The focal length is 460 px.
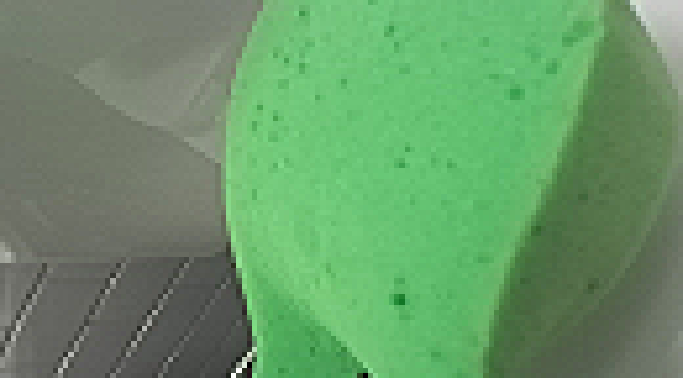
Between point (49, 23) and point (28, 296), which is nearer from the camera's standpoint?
point (49, 23)

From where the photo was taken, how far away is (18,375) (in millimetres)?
583

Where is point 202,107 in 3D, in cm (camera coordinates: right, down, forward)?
(-7.8, -4.6, 25.3)

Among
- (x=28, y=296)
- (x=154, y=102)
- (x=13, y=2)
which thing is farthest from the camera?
(x=28, y=296)

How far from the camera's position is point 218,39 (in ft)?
0.782

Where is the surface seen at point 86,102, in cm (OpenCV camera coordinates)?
(-12.8, -4.4, 22.5)

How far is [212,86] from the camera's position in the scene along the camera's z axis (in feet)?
0.815

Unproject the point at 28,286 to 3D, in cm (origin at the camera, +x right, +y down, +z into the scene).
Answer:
(-35.4, 11.0, 50.5)

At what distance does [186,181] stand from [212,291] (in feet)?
1.436

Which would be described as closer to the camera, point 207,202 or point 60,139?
point 60,139

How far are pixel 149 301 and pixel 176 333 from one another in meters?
0.100

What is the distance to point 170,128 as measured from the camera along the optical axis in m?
0.253

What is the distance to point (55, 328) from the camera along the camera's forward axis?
566 millimetres

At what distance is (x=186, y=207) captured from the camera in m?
0.296

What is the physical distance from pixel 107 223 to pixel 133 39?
120 mm

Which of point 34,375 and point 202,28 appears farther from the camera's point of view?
point 34,375

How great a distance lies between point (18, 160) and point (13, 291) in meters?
0.360

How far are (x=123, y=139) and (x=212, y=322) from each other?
0.547 metres

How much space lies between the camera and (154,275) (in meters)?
0.598

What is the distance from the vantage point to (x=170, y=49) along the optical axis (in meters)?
0.230

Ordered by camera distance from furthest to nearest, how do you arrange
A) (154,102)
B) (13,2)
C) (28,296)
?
1. (28,296)
2. (154,102)
3. (13,2)

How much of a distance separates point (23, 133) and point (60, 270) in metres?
0.353

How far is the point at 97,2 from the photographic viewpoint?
0.204m
